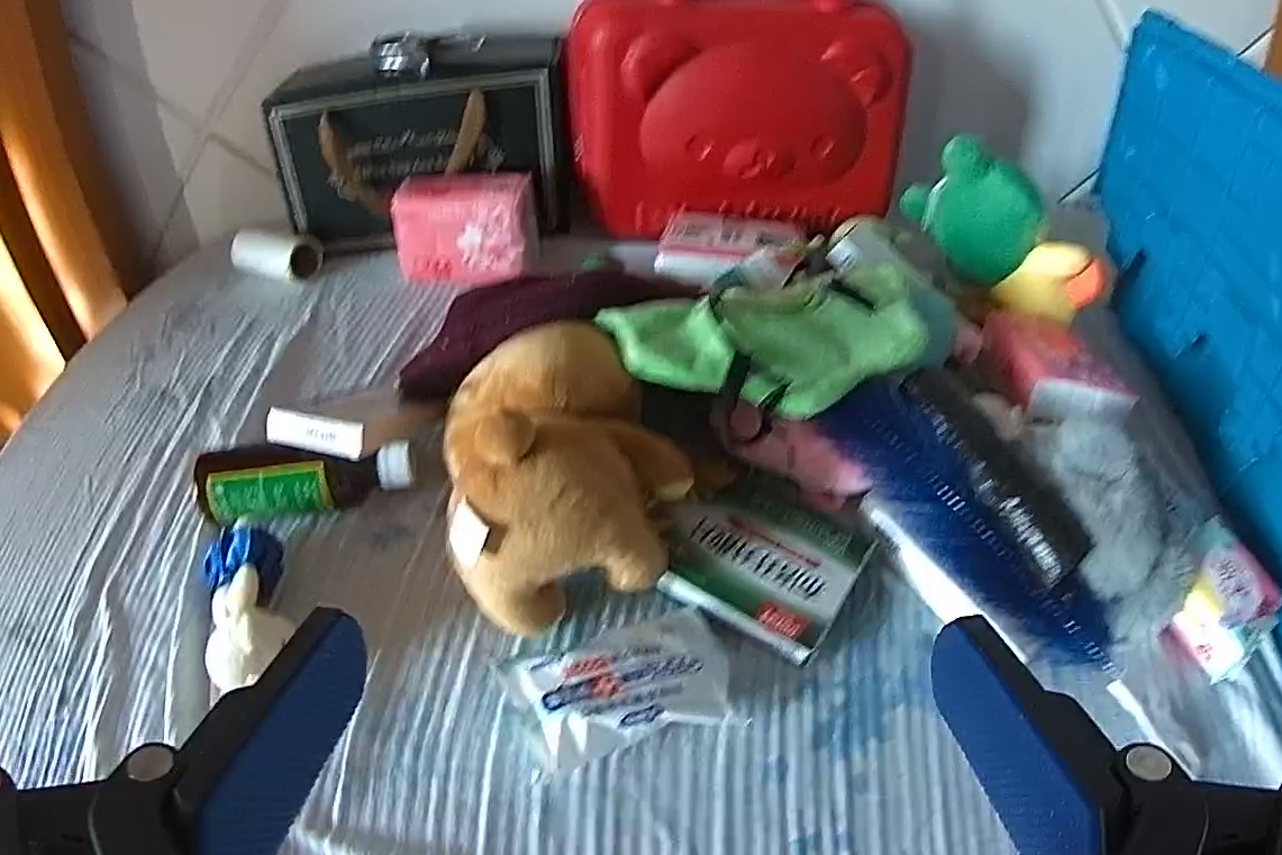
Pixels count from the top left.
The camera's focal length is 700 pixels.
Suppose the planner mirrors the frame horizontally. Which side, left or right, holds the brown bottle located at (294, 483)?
right
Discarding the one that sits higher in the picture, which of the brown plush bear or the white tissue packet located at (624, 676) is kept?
the white tissue packet
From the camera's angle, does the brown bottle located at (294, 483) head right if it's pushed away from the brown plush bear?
no
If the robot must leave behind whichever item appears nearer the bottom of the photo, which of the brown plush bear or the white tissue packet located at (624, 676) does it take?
the brown plush bear
